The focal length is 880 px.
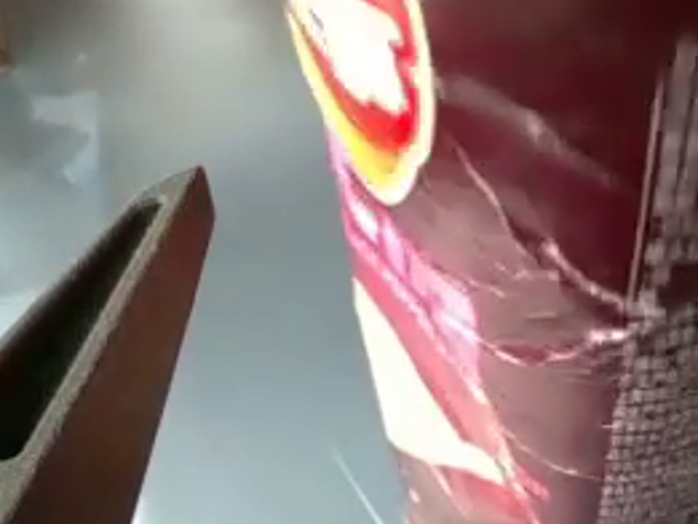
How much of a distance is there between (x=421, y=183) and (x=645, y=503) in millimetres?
48

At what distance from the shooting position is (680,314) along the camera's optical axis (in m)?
0.067

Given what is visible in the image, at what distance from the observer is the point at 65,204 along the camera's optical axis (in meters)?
0.303

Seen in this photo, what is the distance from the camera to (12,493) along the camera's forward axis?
0.259 feet

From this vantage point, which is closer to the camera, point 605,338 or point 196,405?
point 605,338

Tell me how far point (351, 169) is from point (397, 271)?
0.034ft

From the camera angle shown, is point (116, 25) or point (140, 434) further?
point (116, 25)

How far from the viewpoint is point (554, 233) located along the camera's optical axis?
6.3 centimetres

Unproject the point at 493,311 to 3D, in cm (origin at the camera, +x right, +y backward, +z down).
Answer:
(1.2, -7.4, 0.4)

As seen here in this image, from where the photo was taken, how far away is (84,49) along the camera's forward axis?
1.180 ft

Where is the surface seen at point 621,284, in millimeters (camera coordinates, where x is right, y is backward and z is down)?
(21, -65, 2)

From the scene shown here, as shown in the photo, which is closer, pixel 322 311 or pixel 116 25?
pixel 322 311

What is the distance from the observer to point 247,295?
0.880 ft

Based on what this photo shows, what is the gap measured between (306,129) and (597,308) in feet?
0.823

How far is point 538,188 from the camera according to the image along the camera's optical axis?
0.197ft

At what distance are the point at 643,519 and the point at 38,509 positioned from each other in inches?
2.39

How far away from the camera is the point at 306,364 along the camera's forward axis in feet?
0.819

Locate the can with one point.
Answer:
(629, 148)
